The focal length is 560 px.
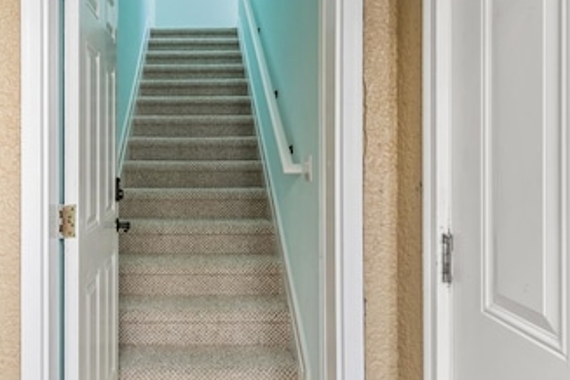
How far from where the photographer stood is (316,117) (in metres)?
2.20

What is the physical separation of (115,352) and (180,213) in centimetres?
125

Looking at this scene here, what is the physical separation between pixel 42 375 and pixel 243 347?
1.51 meters

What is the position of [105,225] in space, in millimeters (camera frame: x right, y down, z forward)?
(-630, 126, 1916)

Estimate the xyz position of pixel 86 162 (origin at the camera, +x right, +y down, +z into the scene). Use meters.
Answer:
(-0.60, -0.08, 1.62)

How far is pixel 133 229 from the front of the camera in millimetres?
3043

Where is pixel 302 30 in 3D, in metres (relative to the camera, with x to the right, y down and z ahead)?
(0.07, -0.71, 2.51)

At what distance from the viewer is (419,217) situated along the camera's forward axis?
50.0 inches

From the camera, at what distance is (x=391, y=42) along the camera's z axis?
140 centimetres

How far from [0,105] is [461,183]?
40.6 inches

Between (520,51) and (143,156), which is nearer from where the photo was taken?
(520,51)

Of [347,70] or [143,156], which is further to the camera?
[143,156]

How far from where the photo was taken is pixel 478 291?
1.09m

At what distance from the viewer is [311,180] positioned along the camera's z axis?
2.28m

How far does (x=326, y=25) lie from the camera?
149 centimetres

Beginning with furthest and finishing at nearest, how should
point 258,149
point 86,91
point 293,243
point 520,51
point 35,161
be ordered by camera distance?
point 258,149 → point 293,243 → point 86,91 → point 35,161 → point 520,51

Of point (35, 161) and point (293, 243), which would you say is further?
point (293, 243)

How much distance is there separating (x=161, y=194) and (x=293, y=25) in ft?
4.27

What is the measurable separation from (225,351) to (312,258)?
0.73 m

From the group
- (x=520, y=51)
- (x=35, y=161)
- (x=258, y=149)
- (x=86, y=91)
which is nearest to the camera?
(x=520, y=51)

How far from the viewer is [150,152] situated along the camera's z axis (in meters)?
3.81

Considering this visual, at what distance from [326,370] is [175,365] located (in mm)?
1204

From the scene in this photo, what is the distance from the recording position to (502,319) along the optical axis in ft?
3.33
